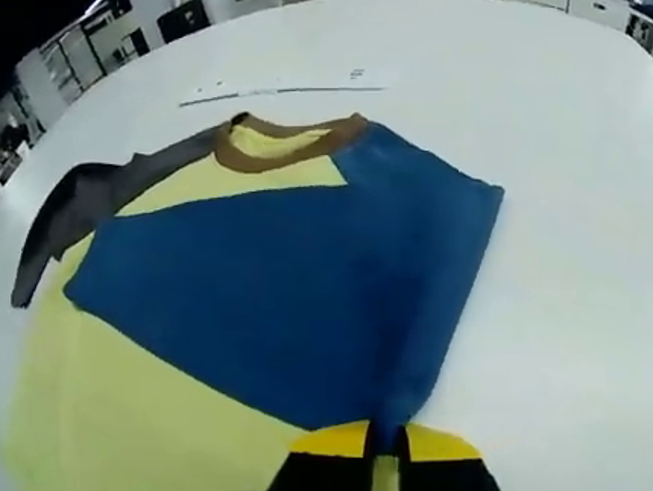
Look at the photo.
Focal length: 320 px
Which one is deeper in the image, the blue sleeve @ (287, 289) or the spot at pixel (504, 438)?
The blue sleeve @ (287, 289)
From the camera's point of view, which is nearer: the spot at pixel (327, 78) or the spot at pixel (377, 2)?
The spot at pixel (327, 78)
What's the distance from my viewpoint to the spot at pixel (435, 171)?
Around 18 cm
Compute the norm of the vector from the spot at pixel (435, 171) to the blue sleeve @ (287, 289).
Around 11 cm
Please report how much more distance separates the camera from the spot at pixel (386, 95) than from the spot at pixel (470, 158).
Around 7 cm
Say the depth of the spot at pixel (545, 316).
Around 12 cm
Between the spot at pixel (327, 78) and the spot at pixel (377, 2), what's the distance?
Around 45 cm
